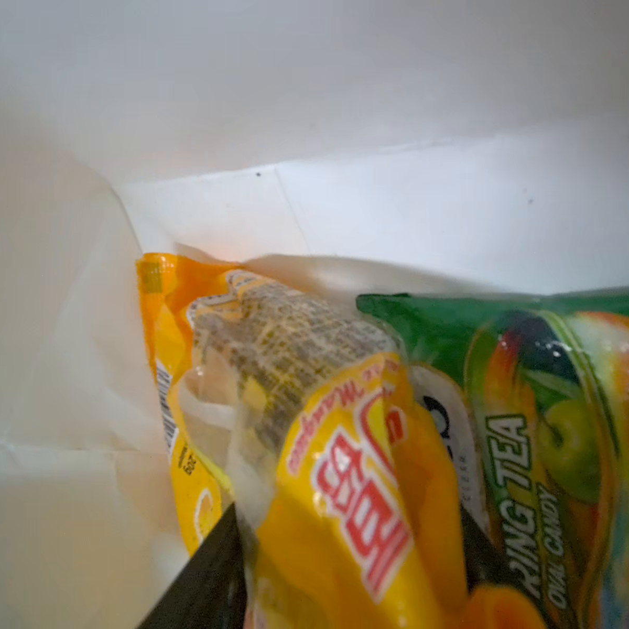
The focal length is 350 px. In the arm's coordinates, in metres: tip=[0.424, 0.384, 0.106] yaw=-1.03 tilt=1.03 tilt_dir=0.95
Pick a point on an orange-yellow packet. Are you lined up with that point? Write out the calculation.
Orange-yellow packet: pixel (346, 463)
Spot straight below the gripper: (361, 517)
Gap right in the image ~ 0.016 m (measured parallel to the ground, though from here the point appears left of the landing spot)
Gap up in the image ~ 0.010 m
Image right, in the arm's axes = (cos(yaw), sin(yaw)) = (cos(-1.03), sin(-1.03)) = (0.515, -0.857)
Image up, in the arm's axes = (-sin(yaw), cos(yaw)) = (0.857, 0.515)
Move = gap right * image right + gap up * image up = 0.016 * (0.515, -0.857) + 0.010 * (0.857, 0.515) = (0.017, -0.009) m
Goal = tip + move = (0.424, 0.384) + (0.017, -0.009) = (0.441, 0.375) m
Length of the move = sqrt(0.017**2 + (-0.009)**2) = 0.019 m
Lined up (within 0.02 m)? 0.019 < 0.02, so yes
